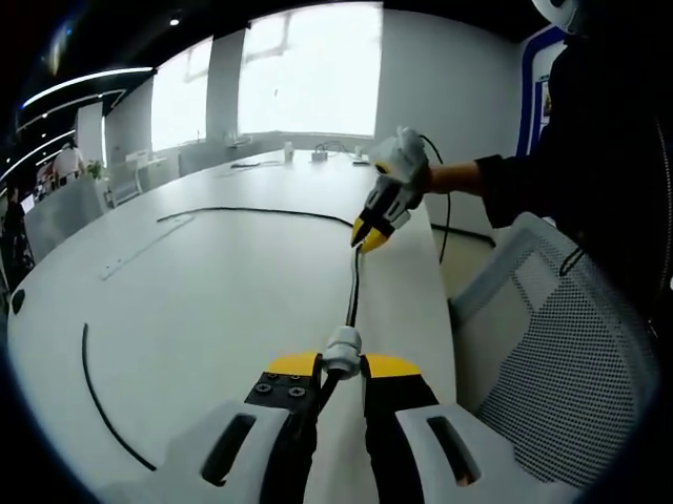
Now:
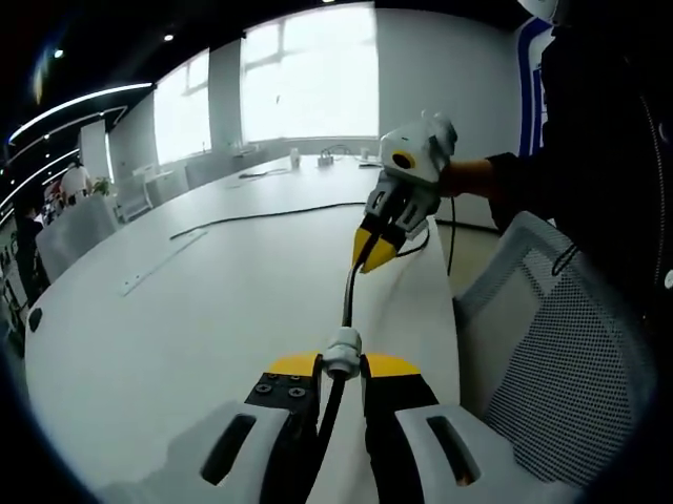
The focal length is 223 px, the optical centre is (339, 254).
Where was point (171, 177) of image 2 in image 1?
[164, 164]
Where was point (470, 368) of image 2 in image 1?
[467, 370]
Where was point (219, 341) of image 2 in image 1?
[201, 333]
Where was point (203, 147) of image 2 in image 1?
[197, 136]
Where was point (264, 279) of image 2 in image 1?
[252, 269]
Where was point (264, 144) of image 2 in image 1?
[258, 136]
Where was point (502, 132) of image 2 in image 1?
[499, 136]
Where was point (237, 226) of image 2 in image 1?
[226, 214]
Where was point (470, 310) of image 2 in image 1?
[466, 310]
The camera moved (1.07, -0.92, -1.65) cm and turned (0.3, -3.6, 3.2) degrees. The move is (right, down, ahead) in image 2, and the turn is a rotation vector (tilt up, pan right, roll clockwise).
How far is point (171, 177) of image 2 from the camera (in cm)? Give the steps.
Match in image 1: (164, 164)
Lens distortion: too large to triangulate
Estimated depth ≈ 266.0 cm
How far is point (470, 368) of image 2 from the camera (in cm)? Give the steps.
Match in image 1: (467, 370)
Lens distortion: too large to triangulate
Estimated depth ≈ 20.9 cm
